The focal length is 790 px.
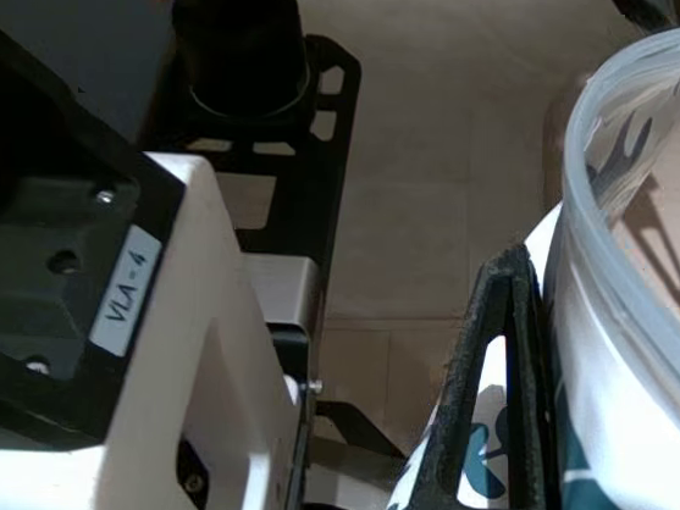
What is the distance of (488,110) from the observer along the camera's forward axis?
1528 millimetres

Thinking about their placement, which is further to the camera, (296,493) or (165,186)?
(296,493)

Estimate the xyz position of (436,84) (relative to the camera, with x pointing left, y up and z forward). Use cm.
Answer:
(-19.6, 34.1, 159.3)

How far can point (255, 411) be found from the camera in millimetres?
382

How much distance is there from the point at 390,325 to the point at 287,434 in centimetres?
81.6

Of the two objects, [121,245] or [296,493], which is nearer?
[121,245]

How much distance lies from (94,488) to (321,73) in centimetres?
48.2

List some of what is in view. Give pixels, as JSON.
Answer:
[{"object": "zip strip", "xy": [664, 348]}]

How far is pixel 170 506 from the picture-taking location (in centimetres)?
26.4

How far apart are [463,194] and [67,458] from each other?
124.3 centimetres

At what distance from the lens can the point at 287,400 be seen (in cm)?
44.9

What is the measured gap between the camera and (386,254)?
1.351 meters

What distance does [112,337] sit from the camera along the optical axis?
226mm

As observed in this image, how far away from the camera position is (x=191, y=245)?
0.887 ft

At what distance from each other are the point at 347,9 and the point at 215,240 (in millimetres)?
1580

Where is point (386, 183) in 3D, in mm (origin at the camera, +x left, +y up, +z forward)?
(-87, 130, 1449)

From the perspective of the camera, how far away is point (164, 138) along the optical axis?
608 mm

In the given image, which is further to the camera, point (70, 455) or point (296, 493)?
point (296, 493)
